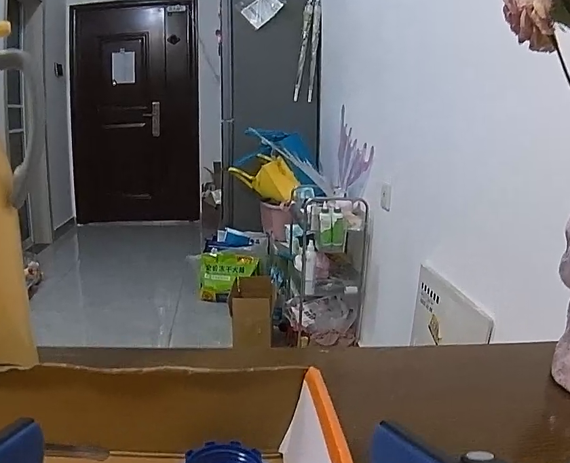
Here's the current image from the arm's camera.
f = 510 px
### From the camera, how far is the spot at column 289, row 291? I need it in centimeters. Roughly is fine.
216 cm

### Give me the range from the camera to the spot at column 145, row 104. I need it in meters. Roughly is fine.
4.33 m

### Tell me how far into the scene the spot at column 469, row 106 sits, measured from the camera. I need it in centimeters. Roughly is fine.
115 cm

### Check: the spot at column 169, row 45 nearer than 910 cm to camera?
Yes

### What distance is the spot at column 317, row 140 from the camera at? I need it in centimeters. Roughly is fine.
290 cm

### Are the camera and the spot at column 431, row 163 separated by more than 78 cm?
Yes

